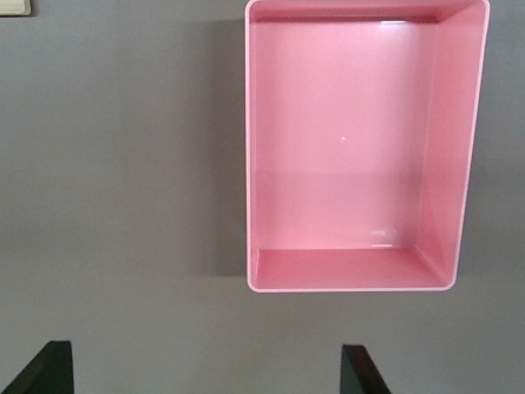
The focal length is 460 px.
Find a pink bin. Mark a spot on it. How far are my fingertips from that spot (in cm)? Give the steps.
Where the fingertips would meet: at (211, 353), depth: about 16.4 cm
Pink bin: at (362, 84), depth: about 55.8 cm
Ahead = object depth - fingertip depth = 55.8 - 16.4 = 39.4 cm
Right of the fingertips: about 15.9 cm
Down from the fingertips: about -18.6 cm
Straight-line distance = sqrt(ahead^2 + right^2 + down^2) = sqrt(39.4^2 + 15.9^2 + (-18.6)^2) = 46.4 cm
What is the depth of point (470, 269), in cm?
62.4
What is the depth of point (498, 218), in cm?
60.4
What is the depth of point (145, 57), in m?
0.554
